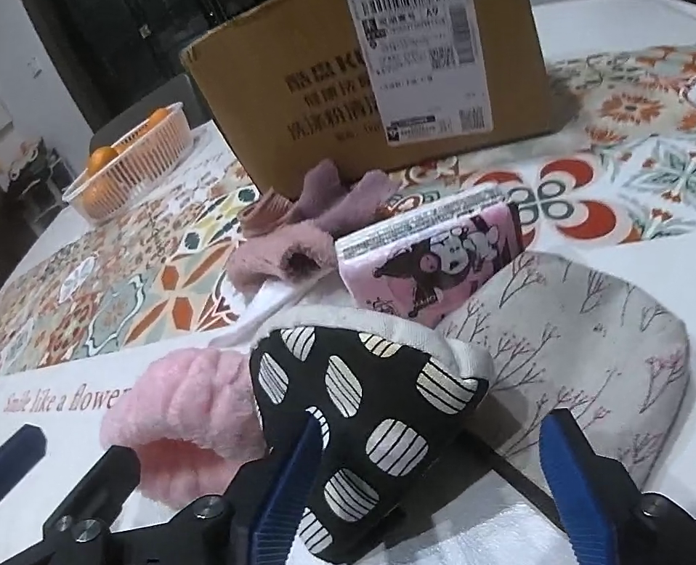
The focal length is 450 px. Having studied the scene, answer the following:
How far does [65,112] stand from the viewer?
1.765 m

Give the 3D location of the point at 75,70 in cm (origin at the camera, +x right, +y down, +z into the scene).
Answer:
(-133.2, -98.6, 165.9)

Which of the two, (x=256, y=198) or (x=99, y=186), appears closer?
(x=256, y=198)

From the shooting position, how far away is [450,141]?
29.5 centimetres

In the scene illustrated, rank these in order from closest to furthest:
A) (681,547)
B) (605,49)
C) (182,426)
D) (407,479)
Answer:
(681,547) < (407,479) < (182,426) < (605,49)

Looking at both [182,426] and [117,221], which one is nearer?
[182,426]

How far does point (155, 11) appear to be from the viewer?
1.507m

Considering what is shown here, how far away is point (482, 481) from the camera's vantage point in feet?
0.461

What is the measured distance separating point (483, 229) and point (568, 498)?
103 millimetres

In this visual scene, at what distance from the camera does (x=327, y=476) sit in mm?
131

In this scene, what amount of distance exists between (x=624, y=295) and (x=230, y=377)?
0.156 m

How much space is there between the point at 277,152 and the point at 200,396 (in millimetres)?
214

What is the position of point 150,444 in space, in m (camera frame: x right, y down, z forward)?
(-0.089, 0.068, 0.174)

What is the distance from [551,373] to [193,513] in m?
0.123

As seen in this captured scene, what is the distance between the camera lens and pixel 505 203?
0.159 m

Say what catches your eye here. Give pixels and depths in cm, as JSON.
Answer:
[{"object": "black spotted mitt", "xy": [365, 410], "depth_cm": 12.2}]

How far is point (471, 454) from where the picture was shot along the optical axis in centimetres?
14.9

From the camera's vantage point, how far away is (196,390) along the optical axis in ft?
0.526
